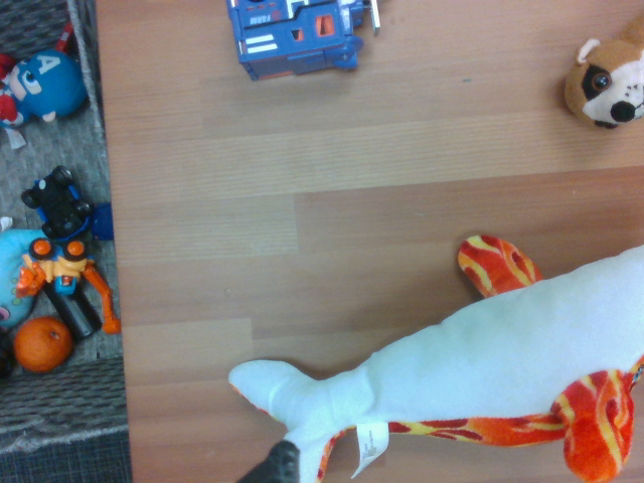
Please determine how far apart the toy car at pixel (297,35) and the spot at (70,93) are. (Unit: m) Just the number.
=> 0.507
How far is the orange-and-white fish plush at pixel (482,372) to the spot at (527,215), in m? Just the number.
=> 0.147
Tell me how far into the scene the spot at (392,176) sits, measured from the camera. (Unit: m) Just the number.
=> 0.432
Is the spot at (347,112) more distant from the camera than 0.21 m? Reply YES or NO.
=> YES.
